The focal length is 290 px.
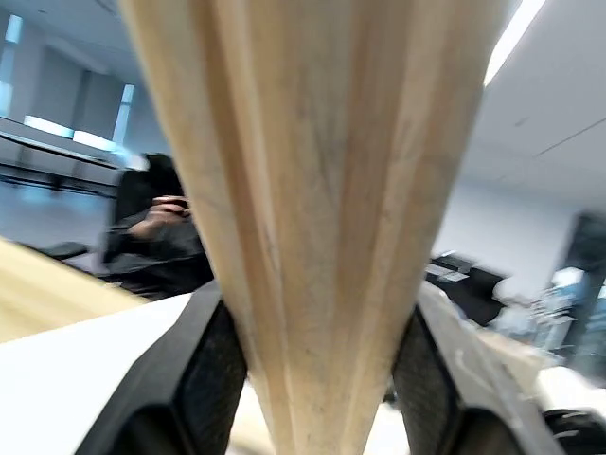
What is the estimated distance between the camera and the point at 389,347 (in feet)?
0.234

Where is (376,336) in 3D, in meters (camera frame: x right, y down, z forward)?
(0.015, 0.021, 0.068)

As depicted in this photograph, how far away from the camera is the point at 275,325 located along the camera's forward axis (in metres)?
0.066

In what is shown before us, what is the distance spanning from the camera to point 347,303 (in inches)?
2.40

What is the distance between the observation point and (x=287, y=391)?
8.1 cm

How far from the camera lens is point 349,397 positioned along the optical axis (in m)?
0.081

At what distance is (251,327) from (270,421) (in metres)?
0.047

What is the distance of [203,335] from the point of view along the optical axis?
62 mm

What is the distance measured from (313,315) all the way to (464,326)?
34mm

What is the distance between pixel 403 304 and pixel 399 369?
24 mm

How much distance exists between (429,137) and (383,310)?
36mm

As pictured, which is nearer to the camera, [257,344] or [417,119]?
[417,119]

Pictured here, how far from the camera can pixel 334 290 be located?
0.193 ft

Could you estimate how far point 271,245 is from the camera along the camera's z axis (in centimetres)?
5.5

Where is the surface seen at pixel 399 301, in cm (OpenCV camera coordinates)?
(1.9, 1.1, 6.2)

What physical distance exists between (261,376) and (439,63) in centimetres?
8.1

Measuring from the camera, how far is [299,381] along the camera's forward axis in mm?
77

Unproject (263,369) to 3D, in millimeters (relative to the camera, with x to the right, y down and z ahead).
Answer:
(-13, 33, 79)

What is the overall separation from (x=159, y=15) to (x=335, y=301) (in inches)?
2.10
